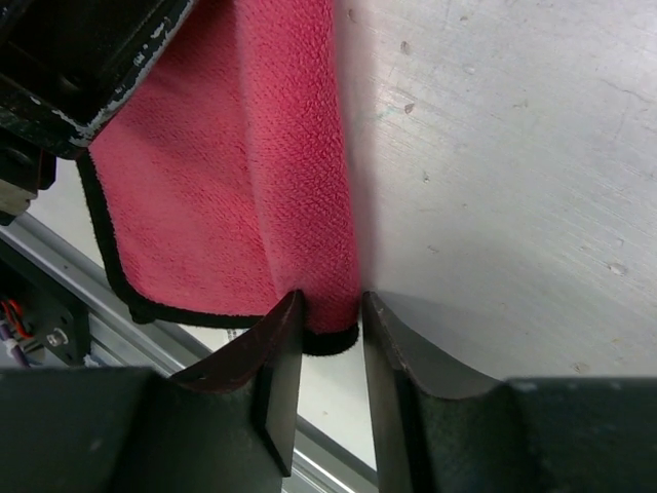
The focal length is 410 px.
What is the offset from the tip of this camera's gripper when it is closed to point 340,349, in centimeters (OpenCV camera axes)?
(0.3, 1.9, 0.5)

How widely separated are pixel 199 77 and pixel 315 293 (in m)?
0.083

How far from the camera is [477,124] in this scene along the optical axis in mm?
107

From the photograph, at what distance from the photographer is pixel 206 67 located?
132 millimetres

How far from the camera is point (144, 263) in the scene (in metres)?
0.182

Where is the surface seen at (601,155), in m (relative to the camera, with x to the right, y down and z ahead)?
(0.064, -0.024, 0.097)

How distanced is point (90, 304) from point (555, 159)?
26.7 centimetres

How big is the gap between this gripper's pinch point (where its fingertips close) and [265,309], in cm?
3.2

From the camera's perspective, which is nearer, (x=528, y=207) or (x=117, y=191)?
(x=528, y=207)

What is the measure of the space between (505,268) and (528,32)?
63mm

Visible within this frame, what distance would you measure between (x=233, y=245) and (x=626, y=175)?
0.418 ft

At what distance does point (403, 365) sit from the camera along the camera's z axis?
0.271 ft

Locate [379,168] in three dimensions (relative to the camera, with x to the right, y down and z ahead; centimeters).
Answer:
(1.3, -2.6, 12.6)

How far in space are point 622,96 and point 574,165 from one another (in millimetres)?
18

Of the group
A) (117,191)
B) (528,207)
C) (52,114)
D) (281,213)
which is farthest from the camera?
(117,191)

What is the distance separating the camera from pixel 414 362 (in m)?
0.085

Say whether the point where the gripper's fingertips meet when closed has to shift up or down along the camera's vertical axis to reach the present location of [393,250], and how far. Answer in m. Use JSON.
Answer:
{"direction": "up", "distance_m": 0.019}

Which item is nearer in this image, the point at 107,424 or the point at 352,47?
the point at 107,424

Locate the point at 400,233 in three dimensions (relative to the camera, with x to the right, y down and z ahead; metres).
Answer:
(0.021, -0.006, 0.132)

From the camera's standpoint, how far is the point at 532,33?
0.305 ft

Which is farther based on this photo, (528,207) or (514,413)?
(528,207)

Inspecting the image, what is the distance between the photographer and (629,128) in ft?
0.303

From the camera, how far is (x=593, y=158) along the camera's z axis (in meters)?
0.098

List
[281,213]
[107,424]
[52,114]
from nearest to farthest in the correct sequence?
[107,424] → [52,114] → [281,213]

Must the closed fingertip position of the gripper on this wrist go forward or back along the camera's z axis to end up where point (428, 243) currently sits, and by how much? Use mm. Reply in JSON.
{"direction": "back", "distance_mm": 20}

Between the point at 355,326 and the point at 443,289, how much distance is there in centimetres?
3.7

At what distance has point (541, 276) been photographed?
4.61 inches
